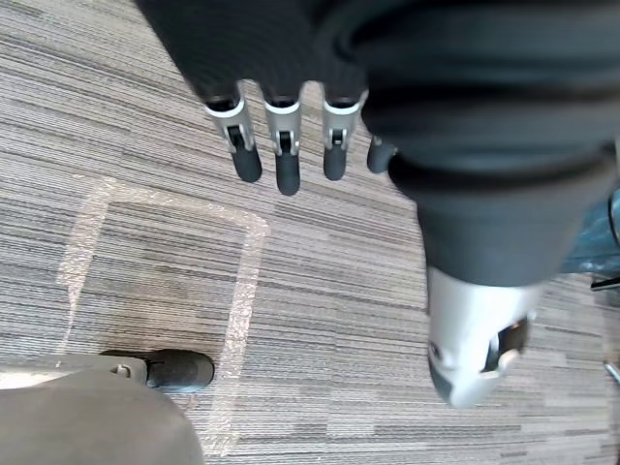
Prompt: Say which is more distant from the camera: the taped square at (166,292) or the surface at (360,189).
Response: Looks like the surface at (360,189).

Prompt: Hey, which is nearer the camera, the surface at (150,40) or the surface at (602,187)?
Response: The surface at (602,187), I think.

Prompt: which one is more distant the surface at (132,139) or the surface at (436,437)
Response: The surface at (436,437) is the farther one.

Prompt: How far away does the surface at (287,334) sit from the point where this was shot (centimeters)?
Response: It's about 59.3 centimetres away.

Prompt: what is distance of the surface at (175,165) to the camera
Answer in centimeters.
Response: 57.6 centimetres from the camera.

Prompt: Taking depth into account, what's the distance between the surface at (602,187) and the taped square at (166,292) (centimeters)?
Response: My estimate is 59.4 centimetres.

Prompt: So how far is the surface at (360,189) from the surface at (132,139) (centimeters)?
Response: Somewhere around 48.8 centimetres.

